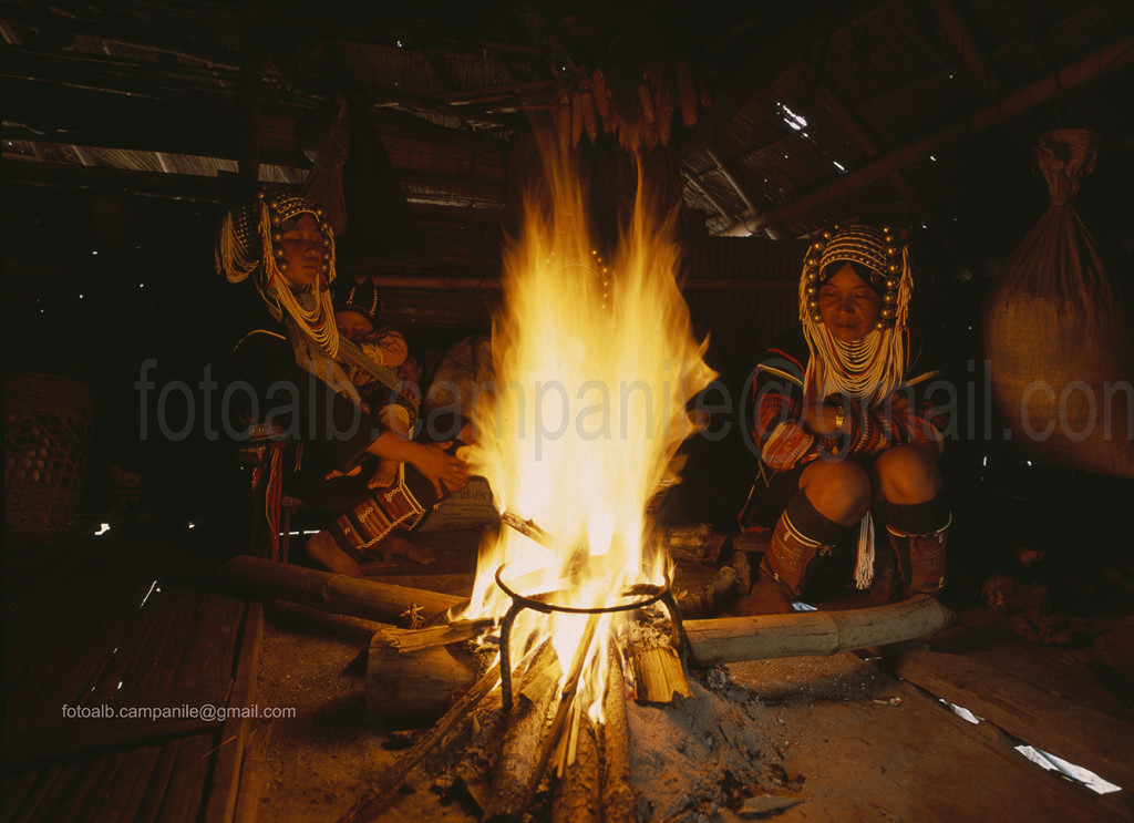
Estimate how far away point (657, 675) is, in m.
2.25
